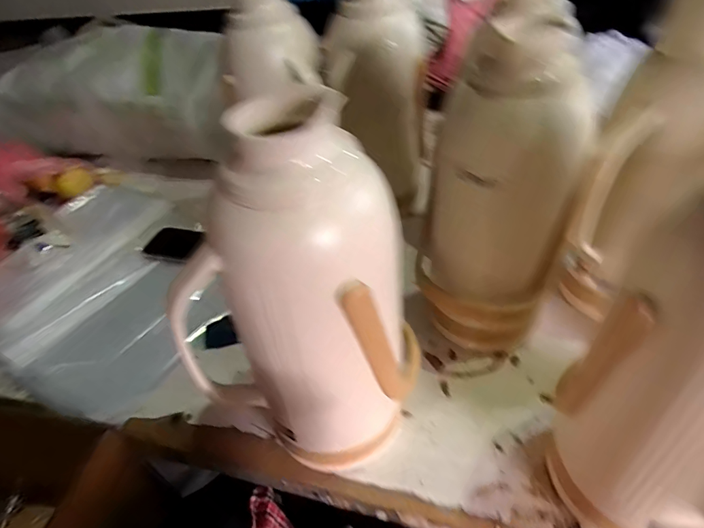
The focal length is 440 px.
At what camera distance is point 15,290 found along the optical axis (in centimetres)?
77.8

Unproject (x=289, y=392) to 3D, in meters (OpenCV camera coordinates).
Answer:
(-0.056, 0.115, 0.393)

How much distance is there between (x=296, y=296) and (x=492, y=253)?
25.2 centimetres

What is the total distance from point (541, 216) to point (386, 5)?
0.359 m

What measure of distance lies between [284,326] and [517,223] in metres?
0.273

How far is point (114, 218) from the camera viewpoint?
87.3cm

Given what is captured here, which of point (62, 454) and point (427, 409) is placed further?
point (62, 454)

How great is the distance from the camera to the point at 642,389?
30.9cm

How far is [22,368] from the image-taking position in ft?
2.116

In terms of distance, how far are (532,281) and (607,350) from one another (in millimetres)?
177

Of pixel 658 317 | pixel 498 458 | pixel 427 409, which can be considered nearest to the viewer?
pixel 658 317

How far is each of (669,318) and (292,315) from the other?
0.830ft

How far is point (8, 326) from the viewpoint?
2.210 feet

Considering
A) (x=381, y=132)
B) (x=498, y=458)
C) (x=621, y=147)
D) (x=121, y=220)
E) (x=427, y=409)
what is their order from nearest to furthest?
1. (x=621, y=147)
2. (x=498, y=458)
3. (x=427, y=409)
4. (x=381, y=132)
5. (x=121, y=220)

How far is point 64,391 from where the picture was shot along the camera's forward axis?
2.086ft

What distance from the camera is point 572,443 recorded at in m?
0.409

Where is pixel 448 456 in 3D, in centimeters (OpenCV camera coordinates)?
(11.0, 22.0, 50.3)

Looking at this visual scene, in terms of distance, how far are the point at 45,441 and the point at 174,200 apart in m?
0.481

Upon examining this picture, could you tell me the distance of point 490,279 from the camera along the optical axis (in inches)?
19.69

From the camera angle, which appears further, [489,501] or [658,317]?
[489,501]

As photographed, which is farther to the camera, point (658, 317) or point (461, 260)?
point (461, 260)

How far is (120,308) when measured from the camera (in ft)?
2.408

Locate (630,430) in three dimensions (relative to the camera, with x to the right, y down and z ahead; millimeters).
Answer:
(210, 125, 331)
